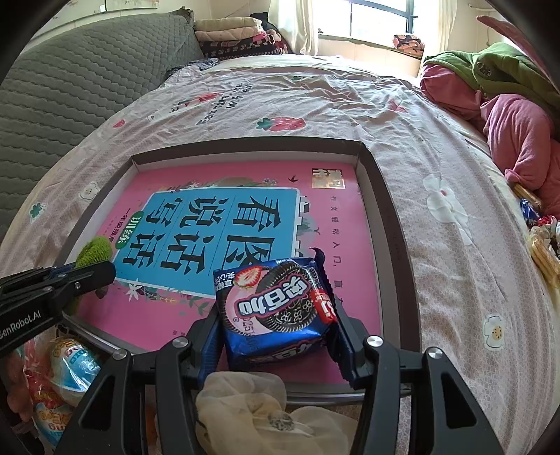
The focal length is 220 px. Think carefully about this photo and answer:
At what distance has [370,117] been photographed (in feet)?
1.010

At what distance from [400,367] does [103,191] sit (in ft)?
1.035

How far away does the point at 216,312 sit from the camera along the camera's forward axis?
0.098 metres

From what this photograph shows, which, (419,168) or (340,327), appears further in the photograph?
(419,168)

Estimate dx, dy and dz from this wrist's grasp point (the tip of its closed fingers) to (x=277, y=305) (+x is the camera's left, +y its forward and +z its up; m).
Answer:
(0.002, -0.035, 0.009)

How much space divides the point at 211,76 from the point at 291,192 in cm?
73.0

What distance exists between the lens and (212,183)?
21.4cm

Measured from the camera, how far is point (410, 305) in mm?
98

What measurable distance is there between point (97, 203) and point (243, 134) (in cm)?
22.1

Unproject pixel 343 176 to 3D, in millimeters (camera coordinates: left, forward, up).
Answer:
(-67, 204, 70)

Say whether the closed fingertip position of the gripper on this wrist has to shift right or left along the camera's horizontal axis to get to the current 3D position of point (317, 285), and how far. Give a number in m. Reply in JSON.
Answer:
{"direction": "right", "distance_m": 0.018}

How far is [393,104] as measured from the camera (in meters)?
0.350

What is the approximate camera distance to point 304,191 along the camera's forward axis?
7.67 inches

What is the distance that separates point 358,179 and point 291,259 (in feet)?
0.449

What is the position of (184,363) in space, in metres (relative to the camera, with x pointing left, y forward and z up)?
(0.036, 0.067, -0.045)

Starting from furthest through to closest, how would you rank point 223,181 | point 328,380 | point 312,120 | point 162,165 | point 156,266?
1. point 312,120
2. point 162,165
3. point 223,181
4. point 156,266
5. point 328,380

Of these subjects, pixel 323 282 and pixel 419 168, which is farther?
pixel 419 168

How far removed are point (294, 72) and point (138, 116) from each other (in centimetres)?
47.6

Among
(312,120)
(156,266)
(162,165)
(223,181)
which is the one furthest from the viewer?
(312,120)

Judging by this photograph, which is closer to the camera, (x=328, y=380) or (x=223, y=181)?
(x=328, y=380)

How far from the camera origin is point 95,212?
18.5 centimetres

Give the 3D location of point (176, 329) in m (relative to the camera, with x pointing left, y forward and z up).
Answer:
(0.068, 0.124, -0.056)

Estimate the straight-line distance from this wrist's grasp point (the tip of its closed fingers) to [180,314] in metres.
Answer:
0.068

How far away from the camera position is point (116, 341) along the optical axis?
4.54 inches

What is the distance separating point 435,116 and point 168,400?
570 millimetres

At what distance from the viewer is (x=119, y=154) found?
0.279 meters

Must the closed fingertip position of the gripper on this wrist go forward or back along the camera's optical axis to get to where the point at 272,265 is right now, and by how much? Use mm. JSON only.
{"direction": "back", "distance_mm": 19}
